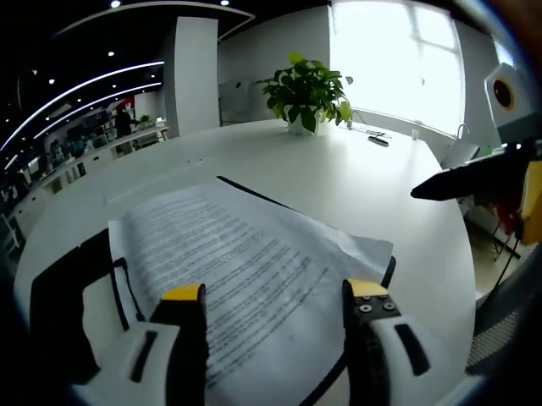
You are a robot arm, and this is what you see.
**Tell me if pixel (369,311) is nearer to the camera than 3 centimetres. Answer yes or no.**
No.

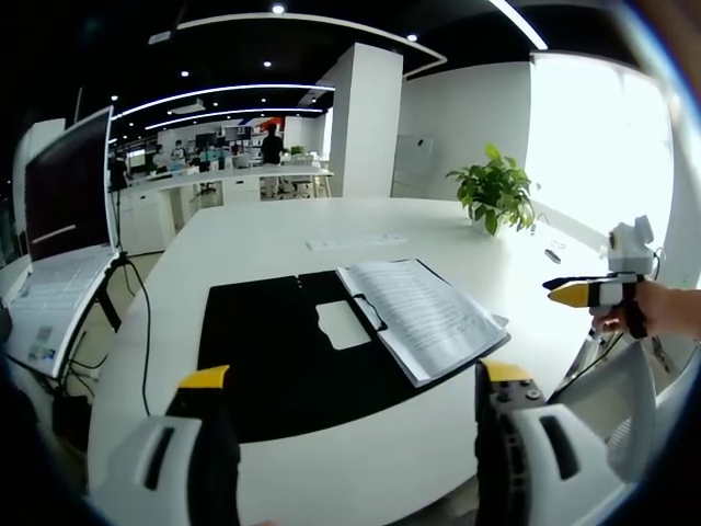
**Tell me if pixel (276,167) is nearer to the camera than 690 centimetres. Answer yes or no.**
Yes.

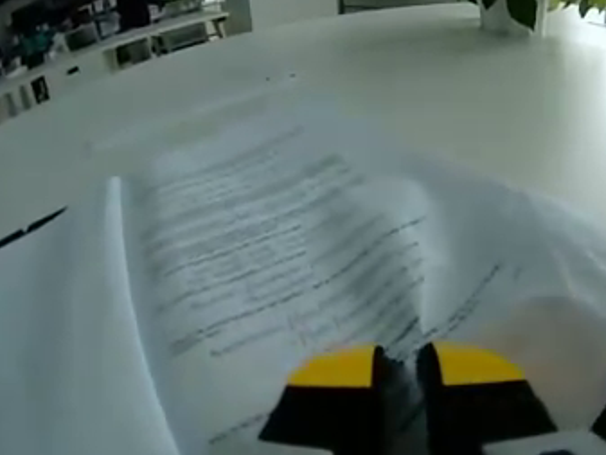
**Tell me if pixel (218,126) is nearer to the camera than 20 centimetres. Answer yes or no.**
No.

